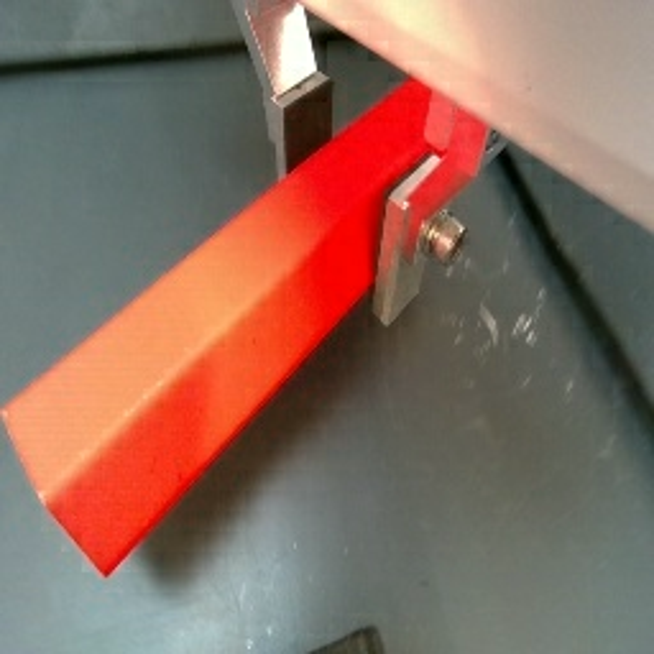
Measured from the camera, the closer of the spot at x=461, y=578 and the spot at x=622, y=402 is the spot at x=461, y=578.
Looking through the camera, the spot at x=524, y=547 is about 0.128 m away.
The camera's distance to the spot at x=407, y=507 is greater than its distance to the spot at x=440, y=72 by 0.065 m.
In camera coordinates, the spot at x=302, y=289 has a depth of 0.112 m.
Between the spot at x=302, y=289 and the spot at x=461, y=578, the distance is 0.084 m.
The direct distance between the spot at x=407, y=507 and the spot at x=622, y=402 works out to 0.093 m.
The spot at x=593, y=410 sits 0.151 m from the camera.
